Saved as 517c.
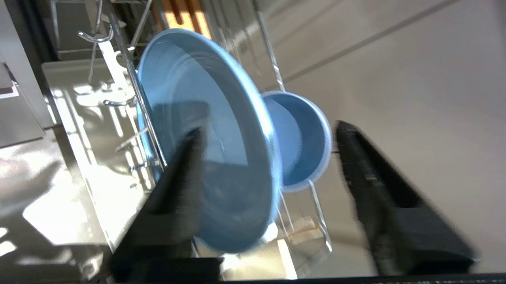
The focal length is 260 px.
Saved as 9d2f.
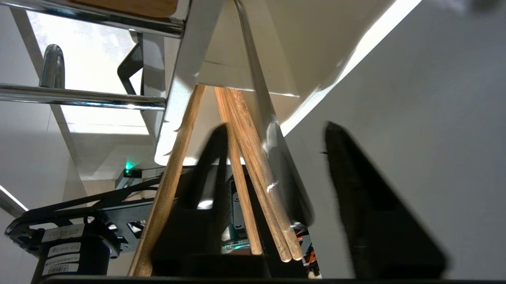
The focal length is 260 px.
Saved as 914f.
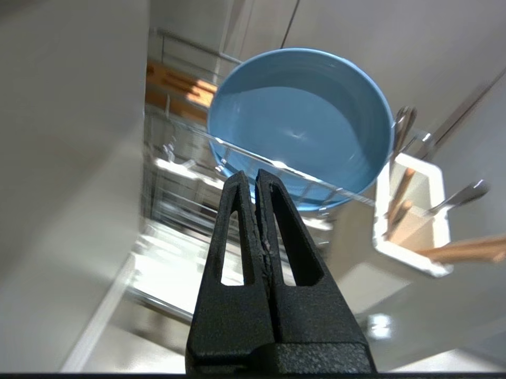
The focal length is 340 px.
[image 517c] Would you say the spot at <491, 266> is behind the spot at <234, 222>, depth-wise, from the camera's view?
yep
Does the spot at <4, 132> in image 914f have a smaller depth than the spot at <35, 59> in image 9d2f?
yep
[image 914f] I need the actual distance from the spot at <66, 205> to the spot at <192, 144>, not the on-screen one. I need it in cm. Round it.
about 24cm
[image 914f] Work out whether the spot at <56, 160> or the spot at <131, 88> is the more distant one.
the spot at <131, 88>
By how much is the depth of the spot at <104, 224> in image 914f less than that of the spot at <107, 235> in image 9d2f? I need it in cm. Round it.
12cm
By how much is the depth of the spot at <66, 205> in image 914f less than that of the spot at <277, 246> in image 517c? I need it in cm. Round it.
13cm
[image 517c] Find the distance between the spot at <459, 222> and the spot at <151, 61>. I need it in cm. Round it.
about 39cm
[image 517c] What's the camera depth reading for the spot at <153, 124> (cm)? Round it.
about 27cm
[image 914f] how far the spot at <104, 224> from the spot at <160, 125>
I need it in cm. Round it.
about 17cm
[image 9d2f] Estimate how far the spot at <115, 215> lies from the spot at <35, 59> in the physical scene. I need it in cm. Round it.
about 61cm
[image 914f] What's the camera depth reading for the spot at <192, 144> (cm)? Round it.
about 42cm
